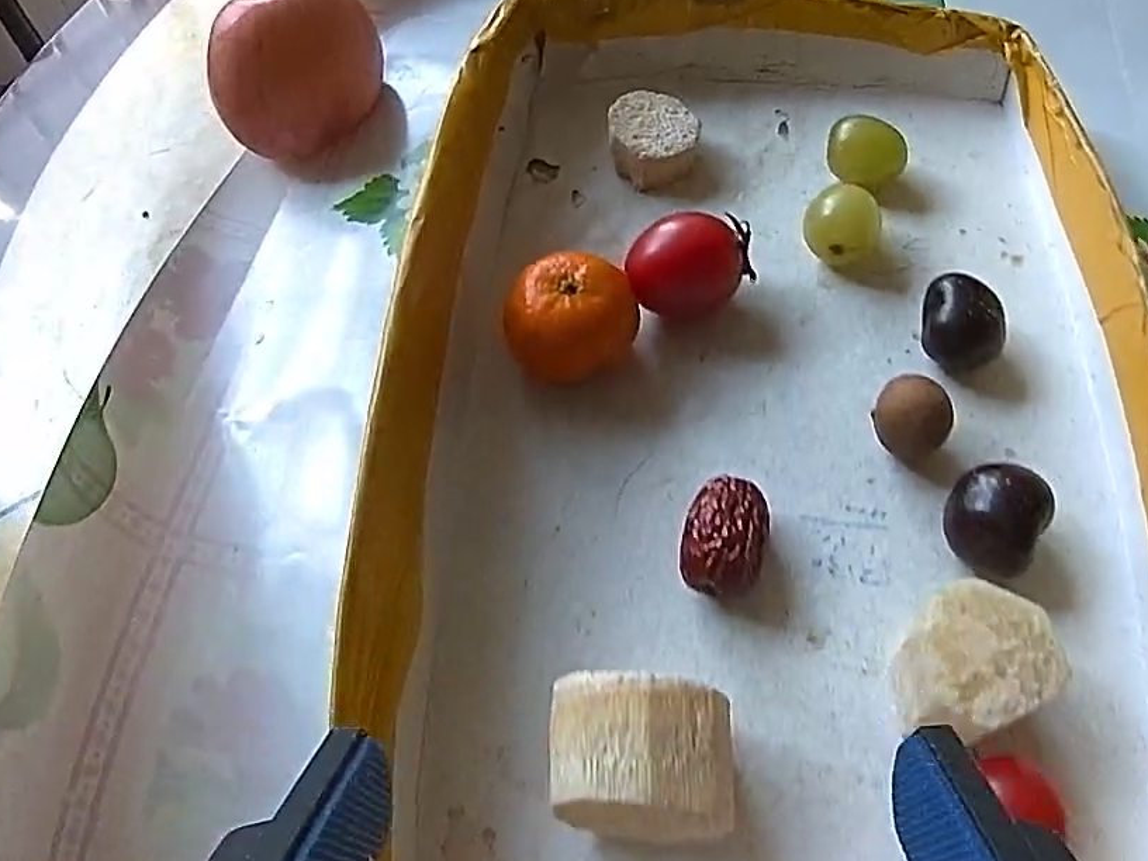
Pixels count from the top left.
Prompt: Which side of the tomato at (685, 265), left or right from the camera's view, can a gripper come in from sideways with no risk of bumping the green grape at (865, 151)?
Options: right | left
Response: left

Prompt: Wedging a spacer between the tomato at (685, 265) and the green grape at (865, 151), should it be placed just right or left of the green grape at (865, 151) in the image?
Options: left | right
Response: left

